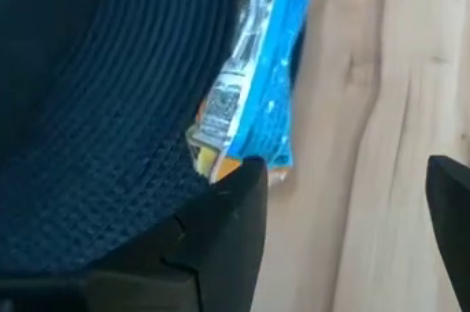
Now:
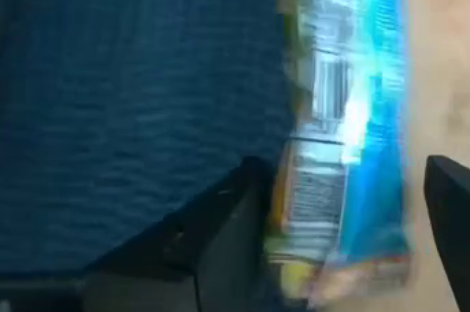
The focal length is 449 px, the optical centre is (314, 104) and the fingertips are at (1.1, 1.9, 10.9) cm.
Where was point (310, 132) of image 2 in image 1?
[228, 68]
